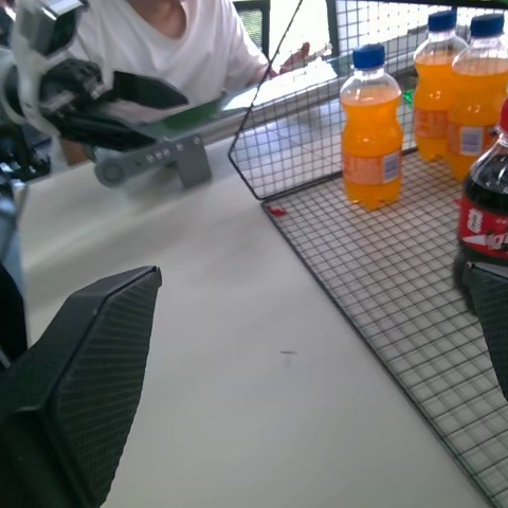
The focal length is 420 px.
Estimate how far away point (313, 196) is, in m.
0.49
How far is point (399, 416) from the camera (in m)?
0.26
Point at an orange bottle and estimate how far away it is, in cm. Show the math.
Pixel: (370, 95)
Edges: (370, 44), (374, 208)
Span in pixels = sqrt((374 - 370)**2 + (208 - 44)**2) = 164 px
Real span ~ 16.0 cm
Distance from the camera = focal length * real span / span in pixels = 420 * 16.0 / 164 = 41.0 cm
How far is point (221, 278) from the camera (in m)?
0.40
